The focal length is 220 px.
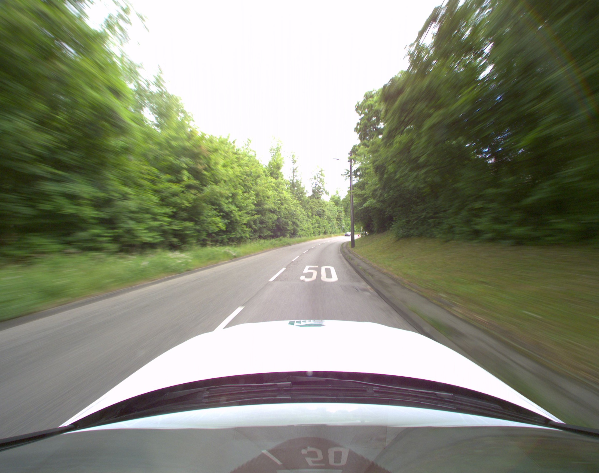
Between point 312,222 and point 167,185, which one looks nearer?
point 167,185

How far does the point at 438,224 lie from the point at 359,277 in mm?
5760

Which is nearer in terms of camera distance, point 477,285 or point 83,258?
point 477,285

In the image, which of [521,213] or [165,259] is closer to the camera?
[521,213]

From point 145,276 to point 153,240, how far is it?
8.24ft

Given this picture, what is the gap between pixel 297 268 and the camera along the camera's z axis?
10838mm

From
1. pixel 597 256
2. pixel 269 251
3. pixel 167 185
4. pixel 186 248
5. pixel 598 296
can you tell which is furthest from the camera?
pixel 269 251

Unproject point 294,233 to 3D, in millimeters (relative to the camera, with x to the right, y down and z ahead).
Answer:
(-1675, -380, 41994)

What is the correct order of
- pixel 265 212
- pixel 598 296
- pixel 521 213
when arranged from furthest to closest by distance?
1. pixel 265 212
2. pixel 521 213
3. pixel 598 296

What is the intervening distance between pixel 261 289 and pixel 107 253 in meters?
5.47

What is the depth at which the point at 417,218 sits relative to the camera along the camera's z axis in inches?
494

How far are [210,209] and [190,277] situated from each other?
5498 millimetres

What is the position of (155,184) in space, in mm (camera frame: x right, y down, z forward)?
(-6402, -2172, 9676)

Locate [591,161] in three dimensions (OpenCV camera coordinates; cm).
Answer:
(457, -116, 356)

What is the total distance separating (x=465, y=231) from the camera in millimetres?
7801

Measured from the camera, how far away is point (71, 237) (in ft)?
23.5

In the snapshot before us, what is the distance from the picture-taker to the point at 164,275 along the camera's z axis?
25.0ft

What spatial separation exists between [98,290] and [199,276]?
3.11 metres

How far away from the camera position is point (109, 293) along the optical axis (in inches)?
210

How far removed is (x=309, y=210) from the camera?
55.0m

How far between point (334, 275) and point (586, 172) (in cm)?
677

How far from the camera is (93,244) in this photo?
694 cm

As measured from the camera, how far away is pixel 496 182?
561 cm
